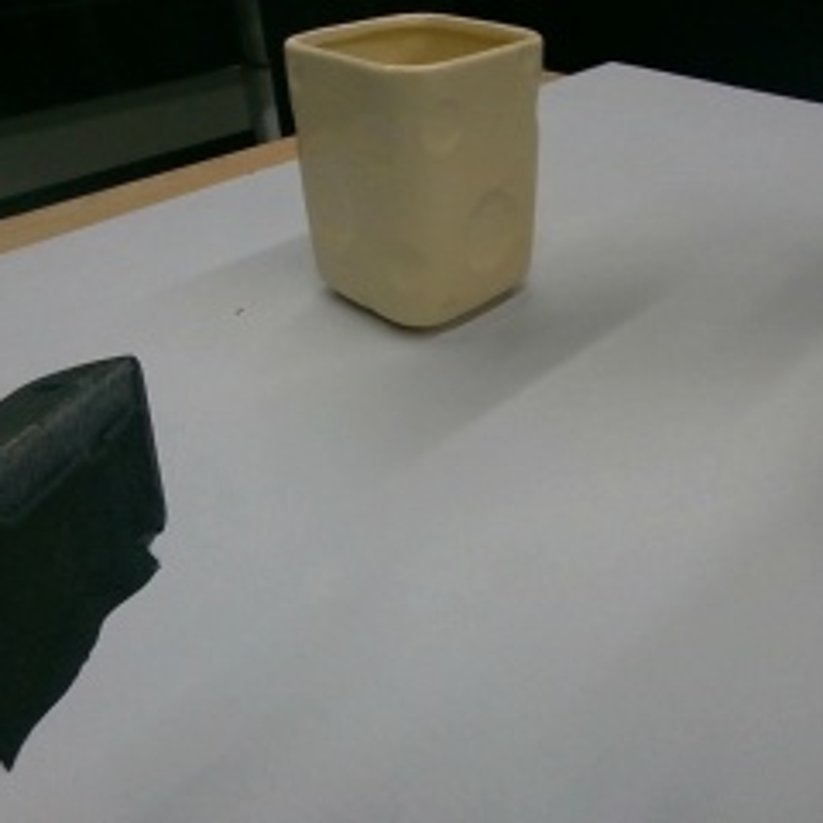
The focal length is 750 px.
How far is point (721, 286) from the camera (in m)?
0.360
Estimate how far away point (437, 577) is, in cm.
22.0
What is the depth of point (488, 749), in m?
0.178
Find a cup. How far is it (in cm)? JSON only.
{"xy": [416, 162], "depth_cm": 27.1}
